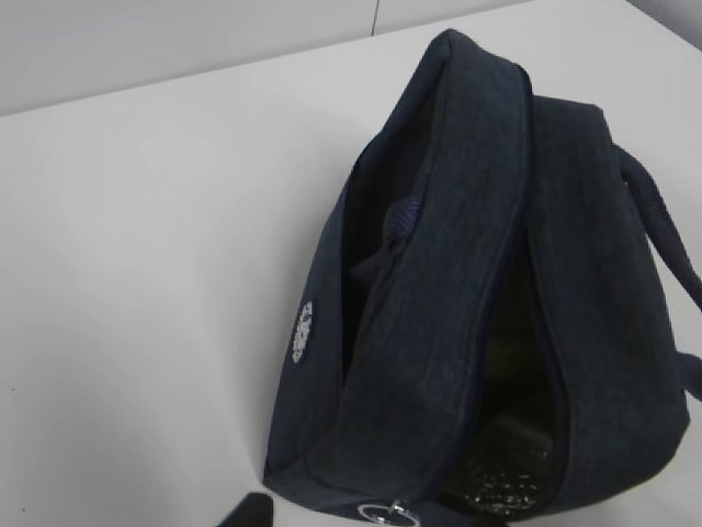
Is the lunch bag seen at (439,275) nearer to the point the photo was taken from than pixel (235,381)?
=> Yes.
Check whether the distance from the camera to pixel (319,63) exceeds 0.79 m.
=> No.
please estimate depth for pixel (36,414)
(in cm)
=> Approximately 31.2 cm.
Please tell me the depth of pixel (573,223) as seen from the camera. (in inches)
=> Approximately 8.5 in.
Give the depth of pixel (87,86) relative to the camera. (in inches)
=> Approximately 17.5 in.
